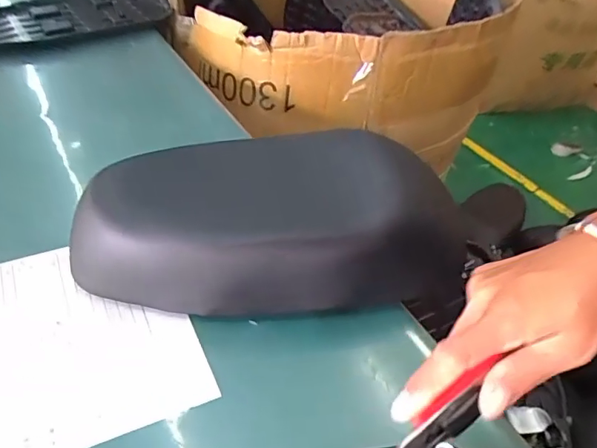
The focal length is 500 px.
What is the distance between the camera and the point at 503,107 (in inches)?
92.28

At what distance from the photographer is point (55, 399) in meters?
0.37

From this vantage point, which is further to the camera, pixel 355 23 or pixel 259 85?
pixel 355 23

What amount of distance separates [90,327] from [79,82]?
46.3cm

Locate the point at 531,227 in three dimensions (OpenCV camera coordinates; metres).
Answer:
(0.781, 0.011, 1.742)

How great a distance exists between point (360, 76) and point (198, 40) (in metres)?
0.28

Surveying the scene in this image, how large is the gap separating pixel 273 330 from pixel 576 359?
245mm

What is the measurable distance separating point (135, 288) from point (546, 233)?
1599 millimetres

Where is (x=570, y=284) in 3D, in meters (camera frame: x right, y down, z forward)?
(0.140, 0.031, 0.269)

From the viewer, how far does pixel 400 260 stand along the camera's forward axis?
0.45 meters

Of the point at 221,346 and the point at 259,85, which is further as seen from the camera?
the point at 259,85

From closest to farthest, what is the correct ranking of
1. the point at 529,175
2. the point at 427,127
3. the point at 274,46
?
the point at 274,46 → the point at 427,127 → the point at 529,175

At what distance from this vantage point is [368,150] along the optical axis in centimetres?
53.4

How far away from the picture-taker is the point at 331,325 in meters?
0.46

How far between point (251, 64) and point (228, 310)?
1.657ft

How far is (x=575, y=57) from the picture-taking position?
226.9 centimetres

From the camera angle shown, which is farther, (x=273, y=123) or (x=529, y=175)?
(x=529, y=175)

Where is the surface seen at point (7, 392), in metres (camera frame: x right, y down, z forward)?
(-0.229, 0.133, 0.376)

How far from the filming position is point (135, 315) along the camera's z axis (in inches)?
17.06

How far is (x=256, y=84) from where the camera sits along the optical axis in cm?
83.9

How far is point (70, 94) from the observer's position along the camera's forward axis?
72.9cm

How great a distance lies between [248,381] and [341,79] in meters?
0.57

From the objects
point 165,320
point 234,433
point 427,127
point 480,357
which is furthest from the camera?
point 427,127
